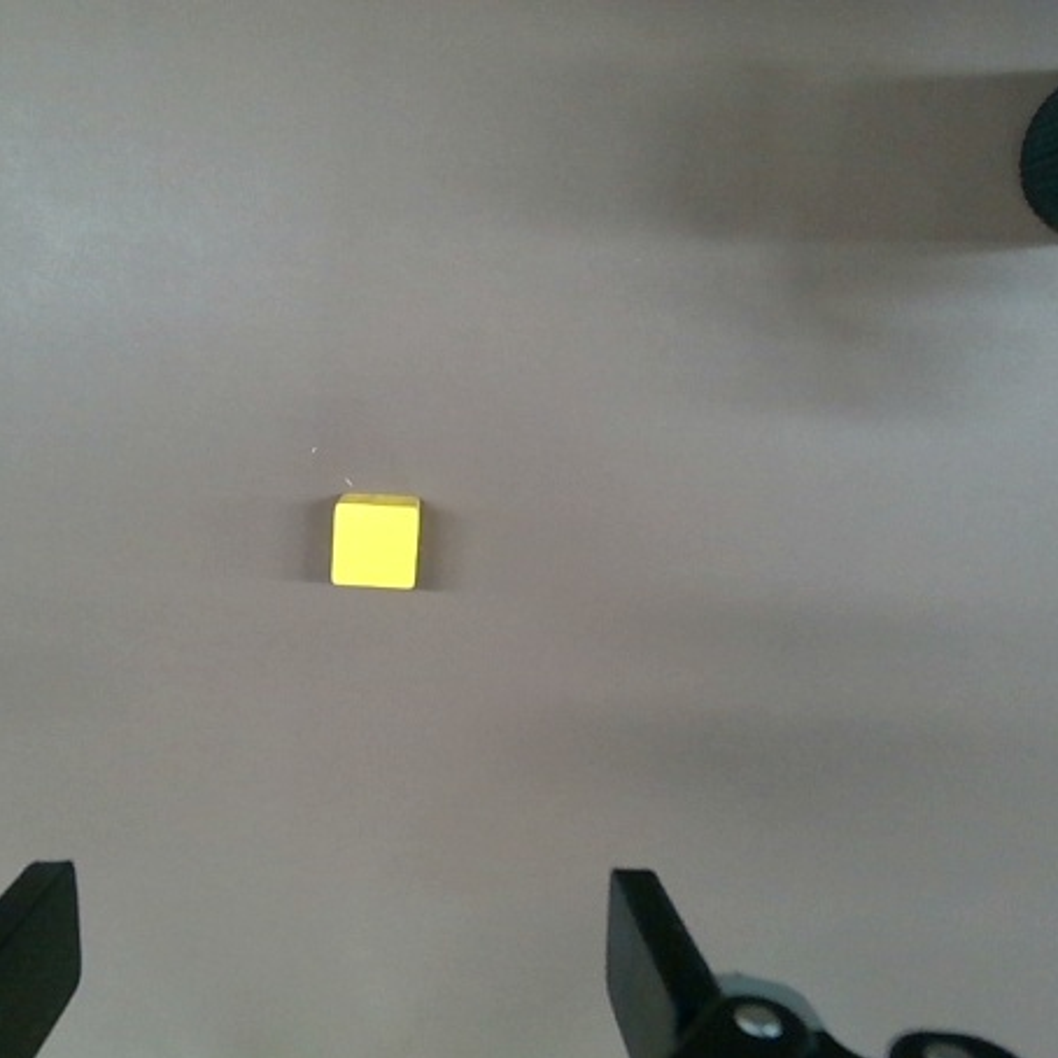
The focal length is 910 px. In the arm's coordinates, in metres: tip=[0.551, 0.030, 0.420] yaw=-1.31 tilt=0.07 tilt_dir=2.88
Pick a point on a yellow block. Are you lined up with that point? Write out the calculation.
Yellow block: pixel (376, 525)
Spot straight below the gripper: (407, 554)
Gap right in the picture ≈ -0.018 m
Gap up in the picture ≈ 0.018 m
Picture right, in the arm's axes = (cos(yaw), sin(yaw)) = (cos(-1.31), sin(-1.31)) = (0.258, -0.966)
Picture up, in the arm's axes = (-sin(yaw), cos(yaw)) = (0.966, 0.258)
Move = gap right · picture right + gap up · picture up = -0.018 · (0.258, -0.966) + 0.018 · (0.966, 0.258) = (0.013, 0.022) m
Goal = tip + move = (0.551, 0.030) + (0.013, 0.022) = (0.564, 0.052) m
Length of the move = √(0.013² + 0.022²) = 0.026 m
Lined up (within 0.02 m)? 0.026 ≥ 0.02, so no
